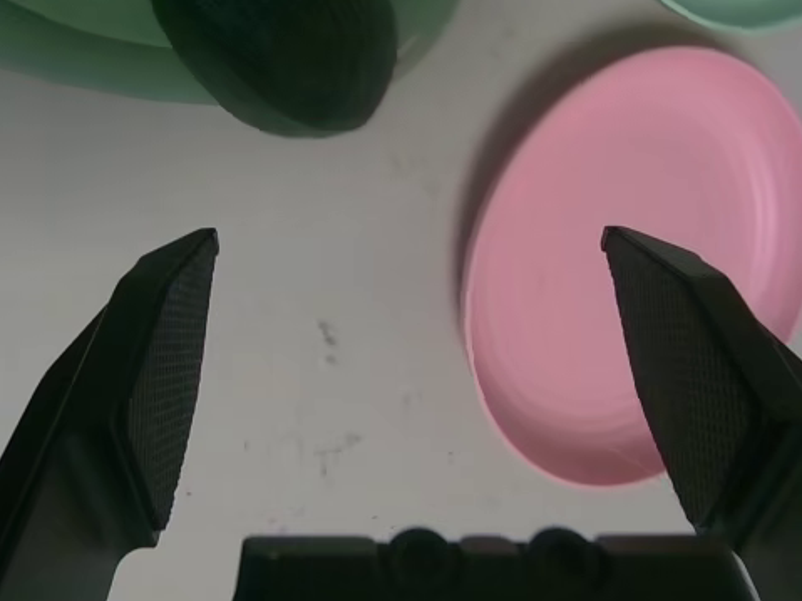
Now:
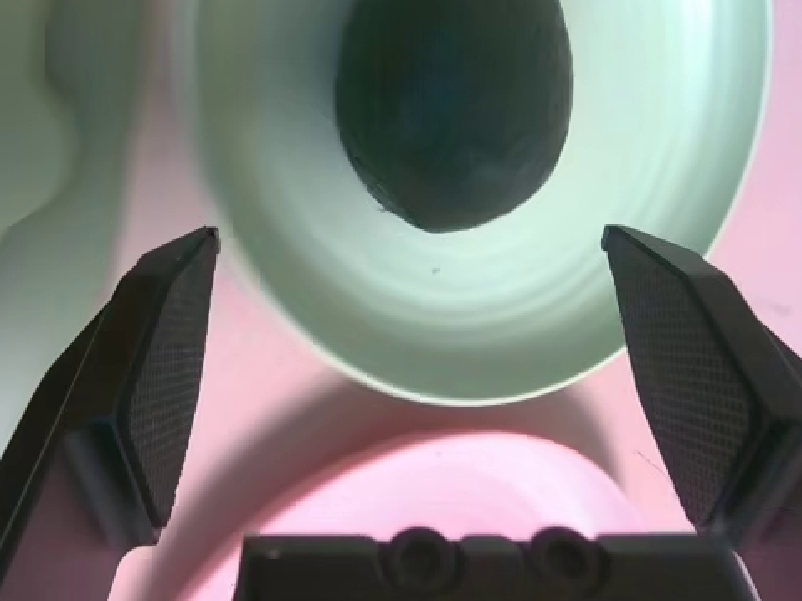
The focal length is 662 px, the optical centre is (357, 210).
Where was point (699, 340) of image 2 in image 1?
on the gripper
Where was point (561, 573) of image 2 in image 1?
on the gripper
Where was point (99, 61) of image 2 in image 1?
out of view
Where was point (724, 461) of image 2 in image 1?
on the gripper
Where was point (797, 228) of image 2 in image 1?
out of view
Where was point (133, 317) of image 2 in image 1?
on the gripper
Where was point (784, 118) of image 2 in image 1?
out of view
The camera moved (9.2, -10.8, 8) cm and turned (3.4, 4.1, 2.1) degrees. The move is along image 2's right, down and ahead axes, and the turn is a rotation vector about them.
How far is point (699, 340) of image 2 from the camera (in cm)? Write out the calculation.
In image 1: it moves with the camera, so can't triangulate
Depth by eye ≈ 9.2 cm
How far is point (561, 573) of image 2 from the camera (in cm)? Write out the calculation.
In image 1: it moves with the camera, so can't triangulate
Depth by eye ≈ 6.2 cm
